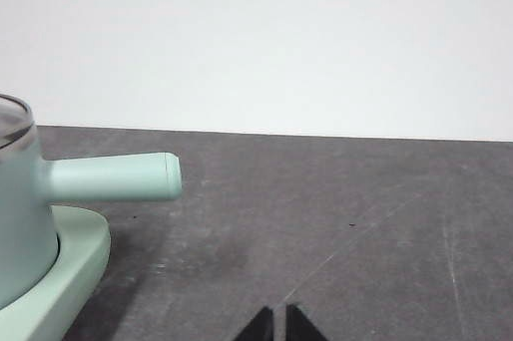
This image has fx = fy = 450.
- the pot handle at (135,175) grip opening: 0.03 m
